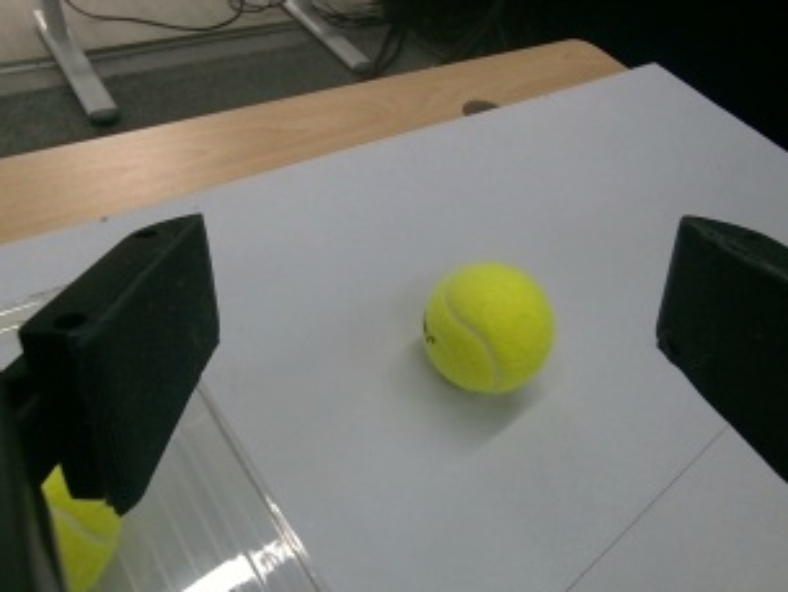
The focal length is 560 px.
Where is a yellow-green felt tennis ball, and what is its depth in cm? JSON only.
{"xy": [489, 327], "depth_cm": 25.8}
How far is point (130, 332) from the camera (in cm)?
7.3
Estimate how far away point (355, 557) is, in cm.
23.3
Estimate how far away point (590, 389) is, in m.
0.319
